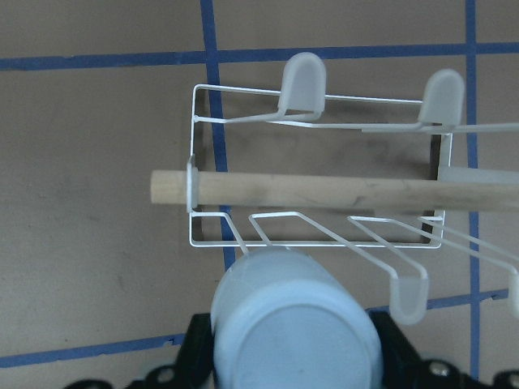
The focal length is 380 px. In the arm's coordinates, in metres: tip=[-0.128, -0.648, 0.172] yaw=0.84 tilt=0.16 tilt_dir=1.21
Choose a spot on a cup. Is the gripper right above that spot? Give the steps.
Cup: at (295, 324)
Spot straight below the gripper: (288, 330)
Offset right in the picture ≈ -0.005 m
Offset up in the picture ≈ 0.017 m
Picture right, in the arm's axes = (cos(yaw), sin(yaw)) = (cos(0.84), sin(0.84)) = (0.667, 0.745)
Picture up, in the arm's axes = (-sin(yaw), cos(yaw)) = (-0.745, 0.667)
Move = offset right × picture right + offset up × picture up = -0.005 × (0.667, 0.745) + 0.017 × (-0.745, 0.667) = (-0.016, 0.008) m
Target = tip + move = (-0.128, -0.648) + (-0.016, 0.008) = (-0.144, -0.640) m
Length of the move = √((-0.016)² + 0.008²) = 0.018 m
Lined up (within 0.02 m)? 0.018 < 0.02, so yes
